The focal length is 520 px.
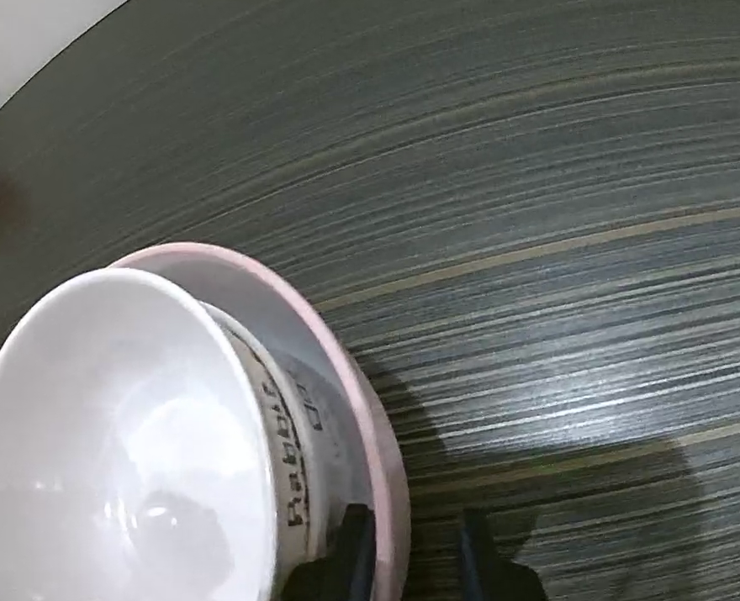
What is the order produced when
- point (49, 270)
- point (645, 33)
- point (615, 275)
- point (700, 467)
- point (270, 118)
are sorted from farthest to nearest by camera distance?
point (49, 270) > point (270, 118) > point (645, 33) > point (615, 275) > point (700, 467)

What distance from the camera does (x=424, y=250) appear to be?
0.532ft

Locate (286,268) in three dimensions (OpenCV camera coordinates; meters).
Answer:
(-0.029, -0.012, 0.183)

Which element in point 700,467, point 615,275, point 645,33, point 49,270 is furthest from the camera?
point 49,270

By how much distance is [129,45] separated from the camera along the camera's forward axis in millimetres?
325

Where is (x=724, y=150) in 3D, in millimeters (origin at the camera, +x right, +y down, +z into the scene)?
(109, -52, 132)

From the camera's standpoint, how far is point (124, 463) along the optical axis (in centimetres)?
13.0

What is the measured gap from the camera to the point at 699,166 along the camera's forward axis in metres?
0.134

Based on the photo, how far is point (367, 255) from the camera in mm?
170

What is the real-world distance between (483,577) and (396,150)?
144mm

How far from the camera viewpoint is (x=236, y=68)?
24.5 centimetres

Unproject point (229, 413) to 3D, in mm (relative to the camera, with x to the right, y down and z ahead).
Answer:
(-36, 28, 127)

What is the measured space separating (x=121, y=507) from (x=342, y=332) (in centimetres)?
8.6

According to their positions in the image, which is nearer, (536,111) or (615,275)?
(615,275)

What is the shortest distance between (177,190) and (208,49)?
10.3 cm

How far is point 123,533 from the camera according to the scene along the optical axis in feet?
0.416

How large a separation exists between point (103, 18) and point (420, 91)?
37.7 cm

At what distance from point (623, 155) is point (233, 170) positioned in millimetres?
152

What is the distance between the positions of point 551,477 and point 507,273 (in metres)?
0.059

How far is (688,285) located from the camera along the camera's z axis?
0.410ft

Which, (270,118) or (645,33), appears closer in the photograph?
(645,33)

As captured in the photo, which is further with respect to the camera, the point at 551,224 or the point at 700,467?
the point at 551,224

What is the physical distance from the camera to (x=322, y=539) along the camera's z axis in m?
0.091
